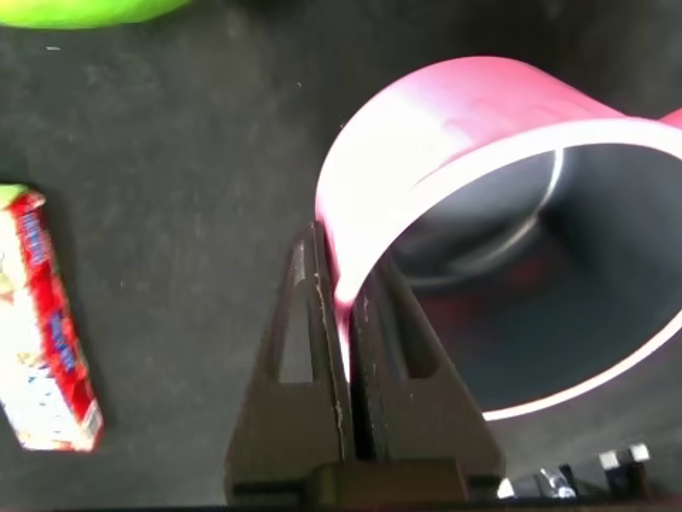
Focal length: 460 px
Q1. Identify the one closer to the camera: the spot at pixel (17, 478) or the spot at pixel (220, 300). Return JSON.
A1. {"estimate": "spot at pixel (220, 300)"}

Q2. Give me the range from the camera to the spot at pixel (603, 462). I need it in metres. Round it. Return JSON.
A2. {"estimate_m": 0.36}

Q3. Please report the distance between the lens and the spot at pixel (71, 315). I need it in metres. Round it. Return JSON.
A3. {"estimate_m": 0.16}

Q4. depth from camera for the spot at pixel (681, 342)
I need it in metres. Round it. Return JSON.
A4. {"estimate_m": 0.23}

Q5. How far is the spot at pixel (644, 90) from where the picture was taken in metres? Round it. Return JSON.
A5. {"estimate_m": 0.15}

